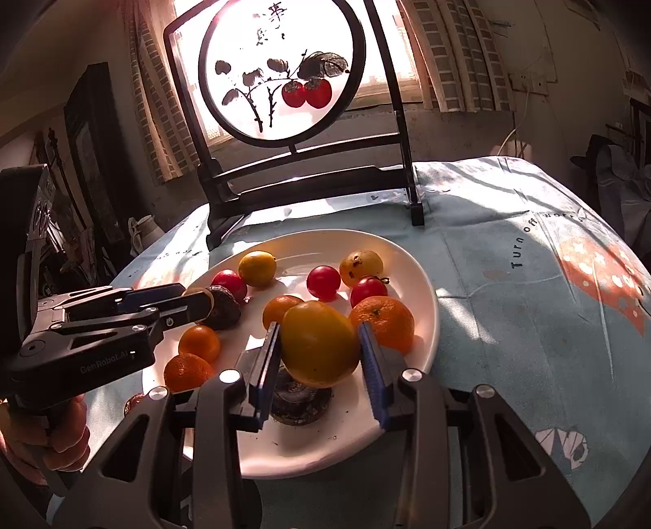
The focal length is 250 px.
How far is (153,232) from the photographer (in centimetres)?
87.4

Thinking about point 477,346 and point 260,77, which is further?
point 260,77

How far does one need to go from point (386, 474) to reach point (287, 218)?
0.386 meters

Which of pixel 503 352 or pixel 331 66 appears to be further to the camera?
pixel 331 66

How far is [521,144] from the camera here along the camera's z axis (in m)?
0.670

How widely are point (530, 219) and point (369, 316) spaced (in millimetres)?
253

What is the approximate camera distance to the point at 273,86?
30.4cm

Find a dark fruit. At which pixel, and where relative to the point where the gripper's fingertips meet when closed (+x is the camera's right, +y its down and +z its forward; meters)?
[301, 395], offset (-0.013, 0.041, 0.005)

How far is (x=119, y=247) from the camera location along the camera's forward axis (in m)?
1.327

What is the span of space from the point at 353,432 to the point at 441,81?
81.8cm

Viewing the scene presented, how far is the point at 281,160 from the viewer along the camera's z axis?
1.224 feet

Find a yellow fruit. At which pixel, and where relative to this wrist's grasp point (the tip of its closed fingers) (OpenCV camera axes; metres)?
[320,344], offset (-0.002, -0.004, -0.030)

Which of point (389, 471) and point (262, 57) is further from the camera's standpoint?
point (262, 57)

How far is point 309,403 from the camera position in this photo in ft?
0.426

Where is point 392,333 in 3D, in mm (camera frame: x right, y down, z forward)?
(42, 41, 143)

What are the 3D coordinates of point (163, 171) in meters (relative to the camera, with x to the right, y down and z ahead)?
(-0.709, -0.418, 0.895)

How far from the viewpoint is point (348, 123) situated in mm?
856

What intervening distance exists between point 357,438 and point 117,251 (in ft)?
6.447

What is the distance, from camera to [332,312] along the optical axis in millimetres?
111
